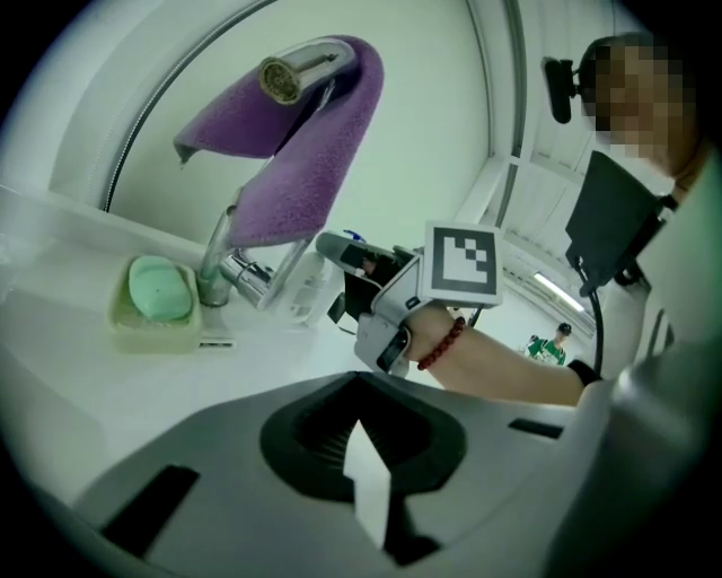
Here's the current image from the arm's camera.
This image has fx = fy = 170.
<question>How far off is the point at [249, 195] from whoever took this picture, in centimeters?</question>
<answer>Approximately 7.7 cm</answer>
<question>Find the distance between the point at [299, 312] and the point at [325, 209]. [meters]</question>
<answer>Approximately 0.159 m</answer>
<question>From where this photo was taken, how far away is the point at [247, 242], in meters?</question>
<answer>Approximately 0.075 m</answer>
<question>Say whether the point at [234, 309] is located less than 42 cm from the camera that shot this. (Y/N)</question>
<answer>Y</answer>
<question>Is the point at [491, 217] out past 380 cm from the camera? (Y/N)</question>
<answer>N</answer>
